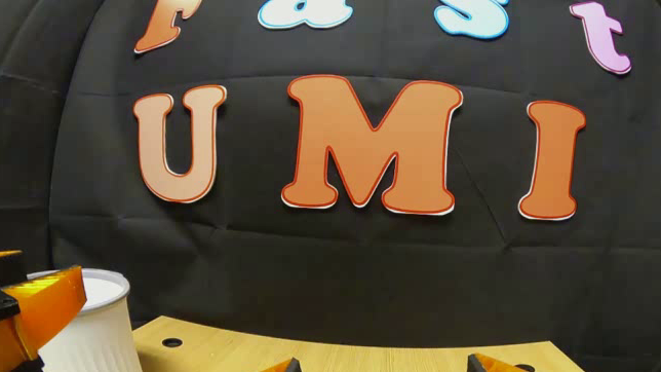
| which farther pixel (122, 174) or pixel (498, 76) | pixel (122, 174) |
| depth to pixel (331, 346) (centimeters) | 59.6 |
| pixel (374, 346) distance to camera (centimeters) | 58.7 |
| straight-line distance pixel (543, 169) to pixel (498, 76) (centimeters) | 21.2 |
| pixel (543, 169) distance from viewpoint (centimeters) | 50.6 |
